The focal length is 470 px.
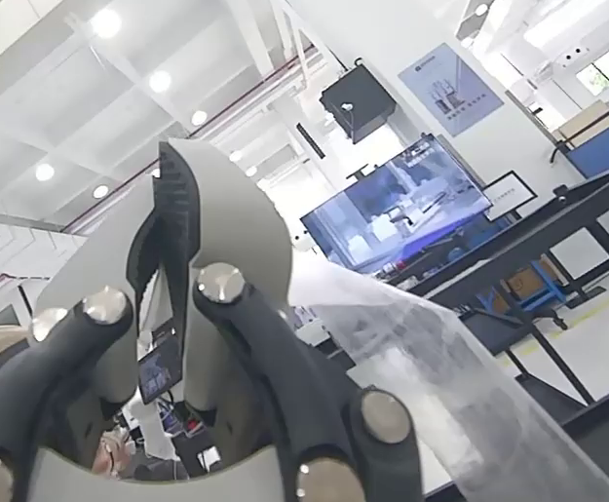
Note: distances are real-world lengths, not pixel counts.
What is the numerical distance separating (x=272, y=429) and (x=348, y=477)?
0.01 metres

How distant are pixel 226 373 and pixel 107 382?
21 millimetres

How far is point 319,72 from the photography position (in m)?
5.14

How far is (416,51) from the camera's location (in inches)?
135.25

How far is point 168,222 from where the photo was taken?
10.9 cm

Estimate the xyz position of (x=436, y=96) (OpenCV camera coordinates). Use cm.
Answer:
(91.0, -104.6, 346.6)

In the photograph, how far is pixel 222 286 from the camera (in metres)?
0.09

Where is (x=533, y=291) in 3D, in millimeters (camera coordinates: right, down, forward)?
(1517, 273, 3788)

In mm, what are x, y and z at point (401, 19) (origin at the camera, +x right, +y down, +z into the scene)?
(726, -1627, 3438)

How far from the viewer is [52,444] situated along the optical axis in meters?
0.07

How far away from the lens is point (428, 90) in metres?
3.47

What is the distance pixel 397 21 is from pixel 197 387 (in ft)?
12.45

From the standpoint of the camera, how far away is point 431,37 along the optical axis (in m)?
3.44

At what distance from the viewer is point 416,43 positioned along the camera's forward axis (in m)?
3.44

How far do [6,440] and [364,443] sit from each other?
0.05 meters

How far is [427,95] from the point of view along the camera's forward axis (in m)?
3.47
